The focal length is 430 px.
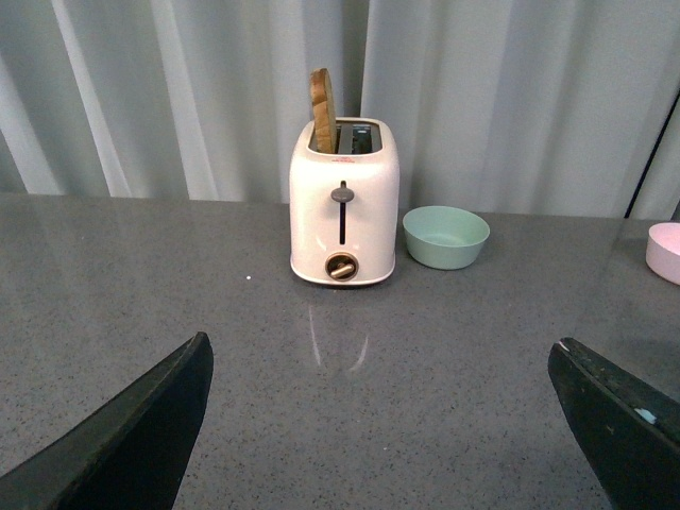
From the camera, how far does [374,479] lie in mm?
324

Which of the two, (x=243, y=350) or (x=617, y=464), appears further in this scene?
(x=243, y=350)

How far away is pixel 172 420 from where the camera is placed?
8.1cm

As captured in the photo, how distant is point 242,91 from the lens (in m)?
0.681

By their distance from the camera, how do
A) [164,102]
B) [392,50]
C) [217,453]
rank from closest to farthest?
[217,453] < [392,50] < [164,102]

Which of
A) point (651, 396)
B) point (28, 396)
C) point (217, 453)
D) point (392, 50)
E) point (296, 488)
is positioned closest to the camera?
point (651, 396)

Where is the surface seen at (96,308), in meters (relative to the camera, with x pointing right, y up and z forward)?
(-0.291, -0.057, 0.503)

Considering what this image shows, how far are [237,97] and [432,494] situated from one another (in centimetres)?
61.8

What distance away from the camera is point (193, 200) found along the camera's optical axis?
782 mm

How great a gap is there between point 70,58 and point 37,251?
0.291m

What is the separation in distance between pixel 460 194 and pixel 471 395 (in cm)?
41.6

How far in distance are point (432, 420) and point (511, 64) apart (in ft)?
1.671

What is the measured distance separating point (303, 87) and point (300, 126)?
6.2 cm

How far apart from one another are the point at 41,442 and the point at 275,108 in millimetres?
530

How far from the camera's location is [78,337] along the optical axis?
46.0 centimetres

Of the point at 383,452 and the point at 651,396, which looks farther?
the point at 383,452

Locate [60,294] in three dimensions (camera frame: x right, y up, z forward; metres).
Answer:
(-0.351, -0.043, 0.528)

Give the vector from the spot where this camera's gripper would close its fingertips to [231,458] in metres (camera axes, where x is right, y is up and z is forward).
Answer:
(-0.096, -0.137, 0.236)

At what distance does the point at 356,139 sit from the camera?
0.555 metres

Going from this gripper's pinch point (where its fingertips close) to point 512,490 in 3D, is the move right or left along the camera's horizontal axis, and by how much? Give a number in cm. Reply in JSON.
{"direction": "right", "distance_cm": 12.3}

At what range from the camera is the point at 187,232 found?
2.211 feet

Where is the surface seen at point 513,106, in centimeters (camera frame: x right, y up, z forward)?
(26.9, 23.8, 65.0)

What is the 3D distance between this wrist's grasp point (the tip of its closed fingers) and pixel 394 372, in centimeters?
33.4

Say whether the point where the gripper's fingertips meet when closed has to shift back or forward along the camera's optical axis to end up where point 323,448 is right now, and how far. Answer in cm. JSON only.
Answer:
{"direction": "forward", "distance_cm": 24.5}

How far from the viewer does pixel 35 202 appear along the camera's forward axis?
76.8 centimetres

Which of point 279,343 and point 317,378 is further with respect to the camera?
point 279,343

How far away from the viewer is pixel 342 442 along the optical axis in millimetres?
352
